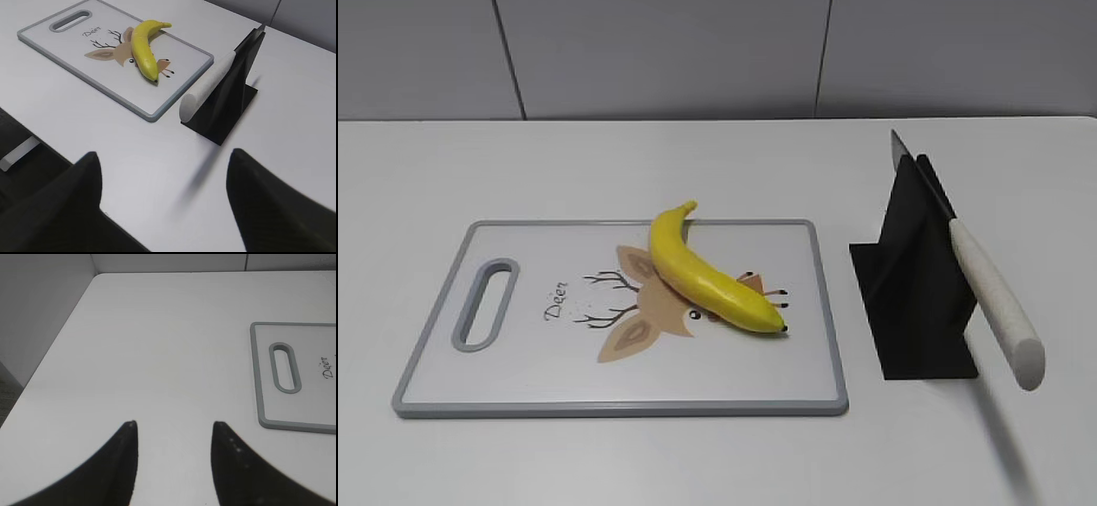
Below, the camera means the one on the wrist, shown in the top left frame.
Is the knife handle seen at (207, 86) rightward of where the gripper currently is? yes
Approach-axis distance from fingertips to the knife handle seen at (207, 86), please. Tell me briefly. About 17.4 centimeters, forward only.
